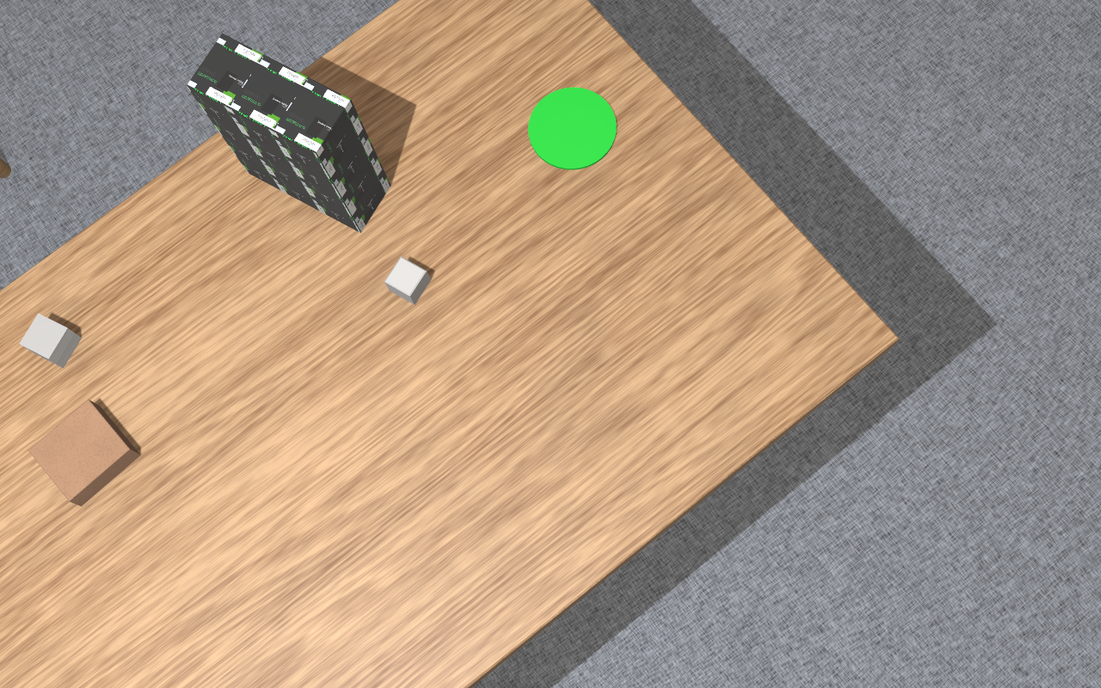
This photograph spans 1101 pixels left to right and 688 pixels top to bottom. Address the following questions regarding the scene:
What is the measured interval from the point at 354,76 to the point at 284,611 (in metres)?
0.592

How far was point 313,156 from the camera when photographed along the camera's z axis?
4.230 feet

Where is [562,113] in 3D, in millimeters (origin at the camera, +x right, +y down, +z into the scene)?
(14, -252, 1496)

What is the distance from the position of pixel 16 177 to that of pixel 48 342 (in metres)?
1.260

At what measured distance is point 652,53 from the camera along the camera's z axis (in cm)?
253.6

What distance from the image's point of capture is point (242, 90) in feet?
4.251

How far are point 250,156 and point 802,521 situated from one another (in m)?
1.231

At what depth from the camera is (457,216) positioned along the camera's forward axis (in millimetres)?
1476

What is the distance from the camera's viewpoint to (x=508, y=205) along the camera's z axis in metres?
1.475

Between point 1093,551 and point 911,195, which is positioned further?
point 911,195

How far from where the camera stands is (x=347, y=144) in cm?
133.0

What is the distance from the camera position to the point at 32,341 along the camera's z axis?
1429 millimetres

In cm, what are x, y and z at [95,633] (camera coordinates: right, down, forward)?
(-45.8, 29.1, 137.8)

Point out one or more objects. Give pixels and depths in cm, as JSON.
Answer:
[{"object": "block", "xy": [50, 340], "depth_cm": 142.8}]

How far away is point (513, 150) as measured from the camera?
1492 mm

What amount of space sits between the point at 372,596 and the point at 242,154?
480mm

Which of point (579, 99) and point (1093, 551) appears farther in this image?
point (1093, 551)

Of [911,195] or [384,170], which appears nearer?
[384,170]
